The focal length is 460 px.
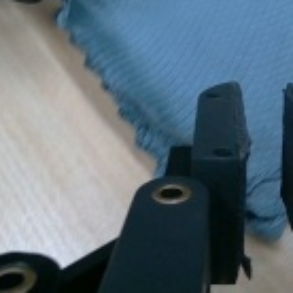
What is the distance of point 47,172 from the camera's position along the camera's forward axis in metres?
0.158

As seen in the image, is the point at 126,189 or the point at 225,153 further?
the point at 126,189

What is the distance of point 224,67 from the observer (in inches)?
6.33

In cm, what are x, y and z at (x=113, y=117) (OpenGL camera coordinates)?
(-1.1, 1.0, -16.3)

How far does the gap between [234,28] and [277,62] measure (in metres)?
0.023

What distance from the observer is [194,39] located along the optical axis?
0.170 m

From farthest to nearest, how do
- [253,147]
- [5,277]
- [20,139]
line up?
[20,139]
[253,147]
[5,277]

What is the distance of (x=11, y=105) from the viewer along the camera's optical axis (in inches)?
6.95

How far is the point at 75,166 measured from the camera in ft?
0.515

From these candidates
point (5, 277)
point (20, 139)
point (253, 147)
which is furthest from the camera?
point (20, 139)

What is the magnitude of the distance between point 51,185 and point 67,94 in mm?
36

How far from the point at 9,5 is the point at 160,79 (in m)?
0.084

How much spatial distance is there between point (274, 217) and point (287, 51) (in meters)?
0.065

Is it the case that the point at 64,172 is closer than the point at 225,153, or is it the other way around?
the point at 225,153

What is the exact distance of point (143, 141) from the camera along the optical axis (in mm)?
152

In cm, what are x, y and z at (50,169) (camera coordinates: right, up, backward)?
(-3.1, -0.7, -15.9)

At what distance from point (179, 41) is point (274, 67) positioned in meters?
0.038

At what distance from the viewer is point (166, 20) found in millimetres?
178

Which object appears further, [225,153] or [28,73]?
[28,73]

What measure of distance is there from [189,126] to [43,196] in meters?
0.051

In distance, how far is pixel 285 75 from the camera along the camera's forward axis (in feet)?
0.502

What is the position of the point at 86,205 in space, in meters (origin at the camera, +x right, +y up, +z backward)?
(-0.018, -0.018, -0.149)

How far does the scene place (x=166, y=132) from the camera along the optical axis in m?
0.150
